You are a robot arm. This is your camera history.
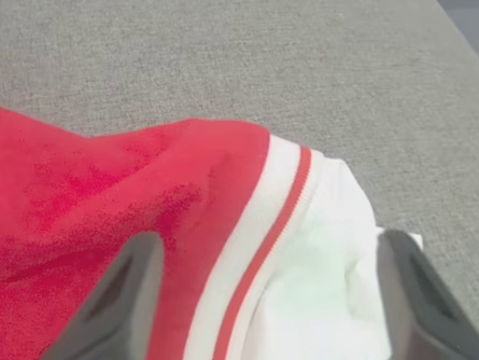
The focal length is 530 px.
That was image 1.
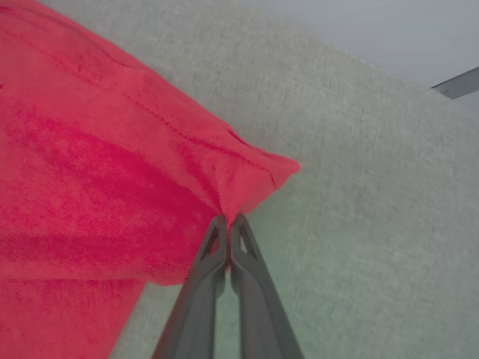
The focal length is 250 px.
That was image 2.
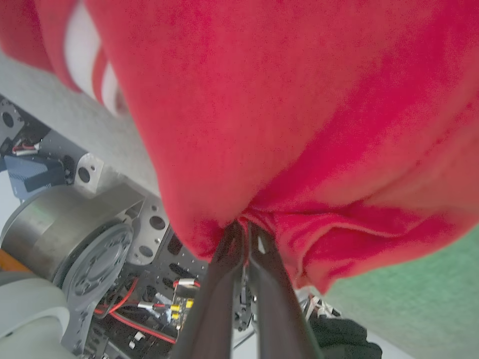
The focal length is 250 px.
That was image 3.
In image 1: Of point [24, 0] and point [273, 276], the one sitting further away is point [24, 0].
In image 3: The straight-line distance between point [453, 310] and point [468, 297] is 0.010m.
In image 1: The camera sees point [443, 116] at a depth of 0.230m.
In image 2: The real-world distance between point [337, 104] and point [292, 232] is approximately 0.094m.
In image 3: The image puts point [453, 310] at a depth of 0.106m.
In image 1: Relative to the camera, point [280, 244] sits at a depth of 0.146m.
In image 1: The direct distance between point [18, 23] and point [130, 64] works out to 0.060m.
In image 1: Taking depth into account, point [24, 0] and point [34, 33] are 0.025m apart.
